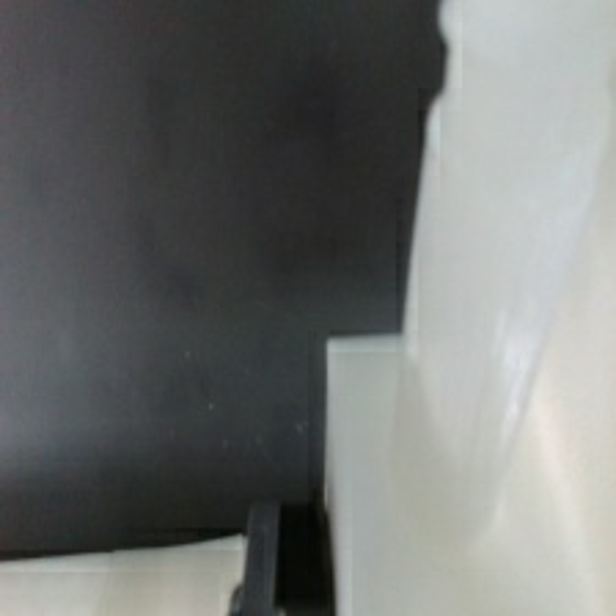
### What's the distance from my viewpoint to the spot at 400,48?
0.115 m.

### Which is at a greater distance from the camera, the spot at 202,419 or the spot at 325,114?
The spot at 202,419.

### For this photo, is the spot at 334,70 or the spot at 284,347 closer to the camera?
The spot at 334,70.

